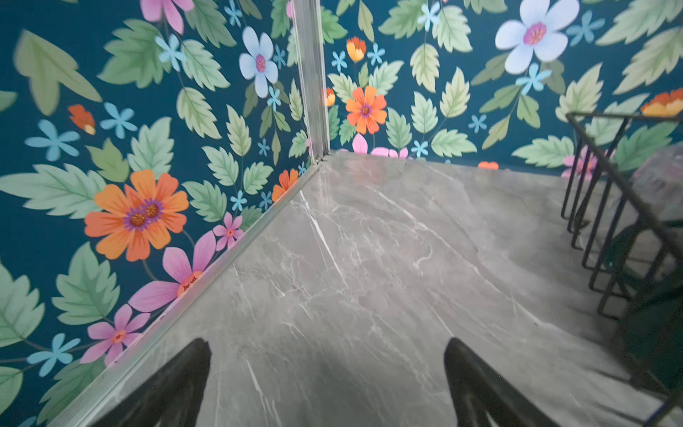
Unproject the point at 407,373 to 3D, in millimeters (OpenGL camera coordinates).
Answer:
(62, -119, -191)

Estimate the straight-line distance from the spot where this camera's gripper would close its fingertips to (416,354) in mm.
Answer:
141

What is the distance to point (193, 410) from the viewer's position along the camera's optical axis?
84 millimetres

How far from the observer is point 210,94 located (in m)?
0.30

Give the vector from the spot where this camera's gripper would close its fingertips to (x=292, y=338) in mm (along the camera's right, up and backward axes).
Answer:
(-35, -56, -124)

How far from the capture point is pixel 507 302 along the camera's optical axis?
227 millimetres

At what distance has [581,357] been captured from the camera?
187mm

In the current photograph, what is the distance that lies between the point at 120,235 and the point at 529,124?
22.69 inches

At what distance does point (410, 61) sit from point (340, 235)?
31.3 cm

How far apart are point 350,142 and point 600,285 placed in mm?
428

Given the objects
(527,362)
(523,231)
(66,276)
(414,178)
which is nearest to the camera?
(527,362)

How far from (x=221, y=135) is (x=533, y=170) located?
506 millimetres

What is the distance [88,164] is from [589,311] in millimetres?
471

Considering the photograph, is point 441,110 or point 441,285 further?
point 441,110

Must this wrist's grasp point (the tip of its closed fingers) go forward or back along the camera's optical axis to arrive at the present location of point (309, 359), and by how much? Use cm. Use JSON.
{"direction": "forward", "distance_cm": 11.0}

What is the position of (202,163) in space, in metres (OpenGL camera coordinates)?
(-0.168, 0.064, -0.315)

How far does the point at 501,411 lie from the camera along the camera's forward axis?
64mm

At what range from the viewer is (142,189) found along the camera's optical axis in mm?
260

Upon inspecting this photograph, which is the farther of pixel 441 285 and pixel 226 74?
pixel 226 74

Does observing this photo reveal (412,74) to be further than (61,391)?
Yes

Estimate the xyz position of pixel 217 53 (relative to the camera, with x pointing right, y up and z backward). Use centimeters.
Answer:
(-14.3, 19.3, -30.3)

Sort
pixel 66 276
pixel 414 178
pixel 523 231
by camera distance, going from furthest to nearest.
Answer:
pixel 414 178, pixel 523 231, pixel 66 276

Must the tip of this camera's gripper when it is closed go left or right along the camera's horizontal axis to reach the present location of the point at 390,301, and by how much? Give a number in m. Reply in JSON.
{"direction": "right", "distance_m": 0.060}

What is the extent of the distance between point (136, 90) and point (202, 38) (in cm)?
10.1

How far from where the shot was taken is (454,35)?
0.37 m

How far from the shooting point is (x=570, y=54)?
0.33 meters

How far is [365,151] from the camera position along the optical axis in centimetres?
52.5
